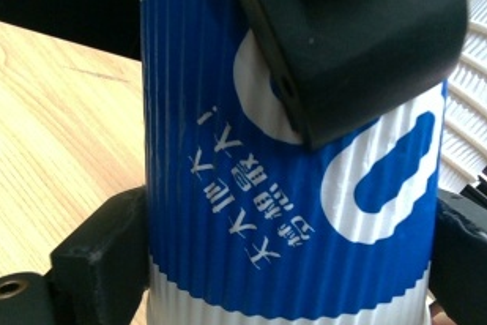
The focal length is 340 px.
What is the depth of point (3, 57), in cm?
30.5
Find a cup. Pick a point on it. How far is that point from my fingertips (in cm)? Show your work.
Where the fingertips would meet: at (281, 213), depth ≈ 11.2 cm
Cup: at (290, 229), depth ≈ 5.8 cm
Ahead = object depth - fingertip depth = 5.8 - 11.2 = -5.4 cm
Right of the fingertips ≈ -0.3 cm
Down from the fingertips ≈ -0.1 cm
Straight-line distance = sqrt(ahead^2 + right^2 + down^2) = sqrt((-5.4)^2 + (-0.3)^2 + (-0.1)^2) = 5.4 cm
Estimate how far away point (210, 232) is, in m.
0.062
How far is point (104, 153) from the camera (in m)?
0.285
